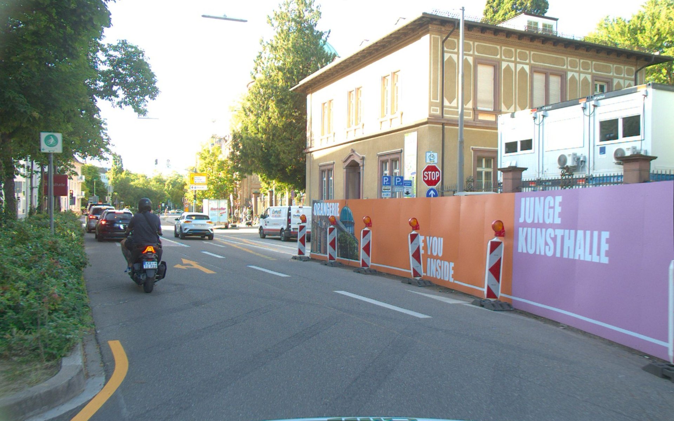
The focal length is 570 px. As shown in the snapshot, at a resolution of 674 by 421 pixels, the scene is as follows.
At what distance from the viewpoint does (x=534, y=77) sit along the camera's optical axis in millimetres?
29901

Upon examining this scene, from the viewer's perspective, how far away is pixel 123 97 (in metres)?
22.4

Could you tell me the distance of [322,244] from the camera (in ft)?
62.2

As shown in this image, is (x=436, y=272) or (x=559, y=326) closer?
(x=559, y=326)

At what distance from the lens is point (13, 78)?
55.3ft

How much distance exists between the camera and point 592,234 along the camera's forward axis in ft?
26.3

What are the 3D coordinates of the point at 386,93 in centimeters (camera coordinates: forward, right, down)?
(3152, 244, -602)

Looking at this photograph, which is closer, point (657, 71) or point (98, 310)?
point (98, 310)

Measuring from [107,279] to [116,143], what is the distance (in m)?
29.4

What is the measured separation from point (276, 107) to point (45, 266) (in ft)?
116

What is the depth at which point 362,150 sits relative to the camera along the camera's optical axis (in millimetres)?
33559

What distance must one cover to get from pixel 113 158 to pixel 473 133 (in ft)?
82.8

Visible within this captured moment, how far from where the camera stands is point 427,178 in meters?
23.0

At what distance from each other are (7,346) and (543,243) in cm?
757

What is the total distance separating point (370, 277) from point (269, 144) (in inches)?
1154

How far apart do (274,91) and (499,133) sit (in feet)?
72.7

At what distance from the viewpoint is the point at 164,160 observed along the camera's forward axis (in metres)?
57.1

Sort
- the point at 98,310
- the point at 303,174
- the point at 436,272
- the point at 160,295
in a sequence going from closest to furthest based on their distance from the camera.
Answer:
the point at 98,310, the point at 160,295, the point at 436,272, the point at 303,174

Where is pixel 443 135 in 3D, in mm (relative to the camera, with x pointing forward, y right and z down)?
(27245, 4845, -3277)

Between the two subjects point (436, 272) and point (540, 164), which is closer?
point (436, 272)

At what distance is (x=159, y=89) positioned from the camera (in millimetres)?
22613

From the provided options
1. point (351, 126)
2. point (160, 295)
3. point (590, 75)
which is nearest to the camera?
point (160, 295)

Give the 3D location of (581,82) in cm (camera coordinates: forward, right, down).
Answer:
(3117, 1317, -655)
